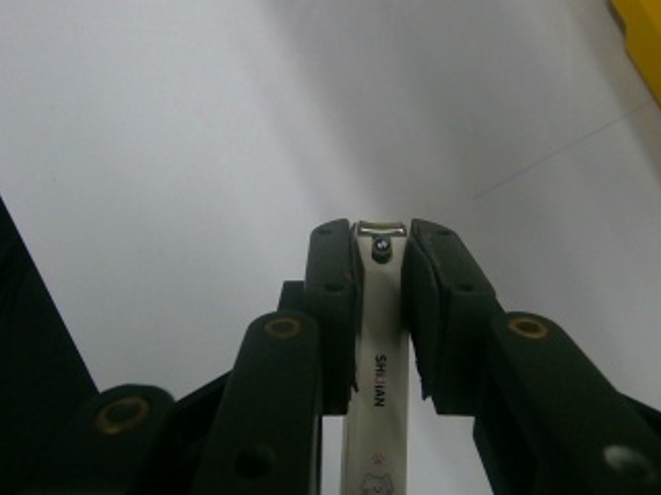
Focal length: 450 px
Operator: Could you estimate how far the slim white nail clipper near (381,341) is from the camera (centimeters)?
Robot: 9.1
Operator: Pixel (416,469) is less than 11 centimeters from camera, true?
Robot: Nope.
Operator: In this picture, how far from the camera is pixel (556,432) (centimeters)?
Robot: 5.0
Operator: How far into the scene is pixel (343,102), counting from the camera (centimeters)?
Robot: 22.4
